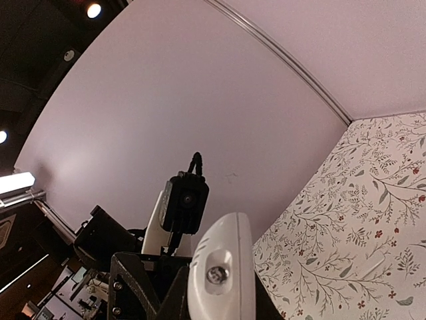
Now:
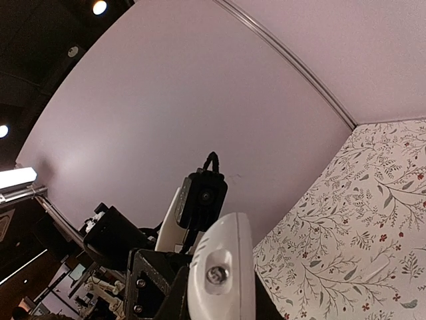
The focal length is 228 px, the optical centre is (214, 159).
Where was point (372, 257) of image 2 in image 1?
[367, 253]
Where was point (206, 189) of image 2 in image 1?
[187, 191]
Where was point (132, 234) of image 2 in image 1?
[120, 236]
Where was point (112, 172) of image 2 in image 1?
[109, 174]
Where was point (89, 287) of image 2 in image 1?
[91, 289]
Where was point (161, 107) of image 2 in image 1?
[155, 109]
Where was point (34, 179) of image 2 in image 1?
[32, 183]
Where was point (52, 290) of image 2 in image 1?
[55, 294]
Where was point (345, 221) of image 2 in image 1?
[341, 218]
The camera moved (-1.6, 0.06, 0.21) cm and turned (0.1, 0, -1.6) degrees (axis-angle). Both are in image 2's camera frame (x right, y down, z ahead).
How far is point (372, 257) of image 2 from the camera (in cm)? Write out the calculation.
Match in image 1: (367, 253)
Lens distortion: too large to triangulate
Estimated depth ≈ 31.7 cm
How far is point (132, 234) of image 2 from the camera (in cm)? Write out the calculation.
Match in image 1: (120, 236)
Lens distortion: too large to triangulate
Estimated depth ≈ 23.8 cm
